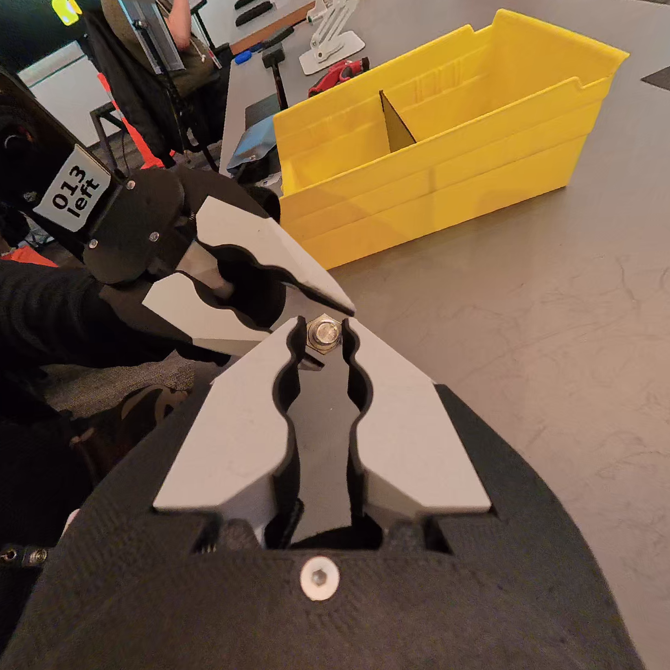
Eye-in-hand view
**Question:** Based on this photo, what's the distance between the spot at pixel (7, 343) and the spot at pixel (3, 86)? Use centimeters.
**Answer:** 26 cm

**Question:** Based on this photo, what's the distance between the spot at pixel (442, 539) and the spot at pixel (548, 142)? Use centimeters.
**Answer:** 35 cm

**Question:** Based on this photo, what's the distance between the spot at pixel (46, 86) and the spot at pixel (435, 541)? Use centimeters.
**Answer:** 518 cm

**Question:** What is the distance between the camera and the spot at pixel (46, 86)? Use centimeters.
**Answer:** 341 cm

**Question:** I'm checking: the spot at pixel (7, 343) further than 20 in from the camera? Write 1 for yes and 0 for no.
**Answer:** 0

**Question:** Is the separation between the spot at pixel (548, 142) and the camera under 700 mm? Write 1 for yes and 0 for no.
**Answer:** 1

